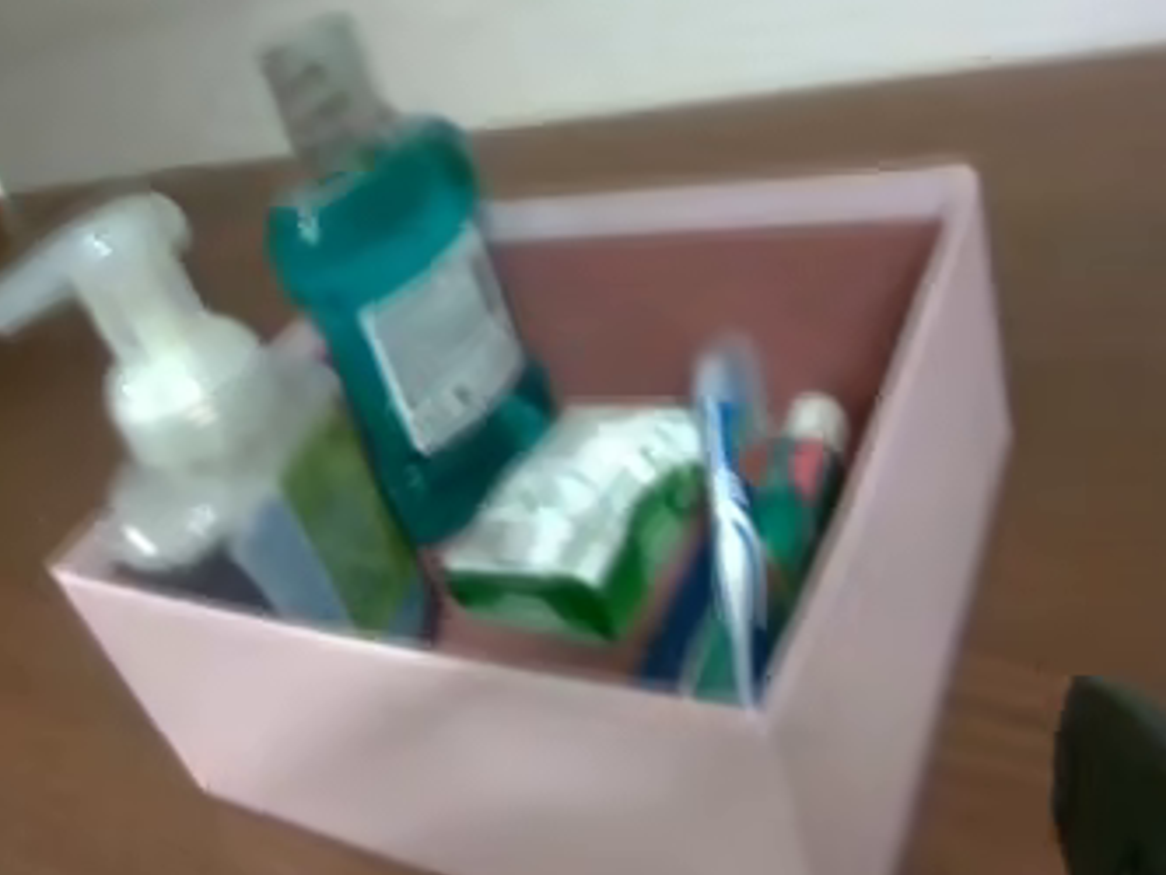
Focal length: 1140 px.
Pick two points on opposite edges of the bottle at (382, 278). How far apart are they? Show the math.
Physical span ≈ 6.4 cm
Opposite edges: (309, 314), (479, 231)
Span in the image = sqrt((479 - 309)^2 + (314 - 231)^2) = 189 px
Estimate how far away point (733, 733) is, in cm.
18.7
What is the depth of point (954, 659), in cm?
28.9
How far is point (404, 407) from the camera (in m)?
0.37
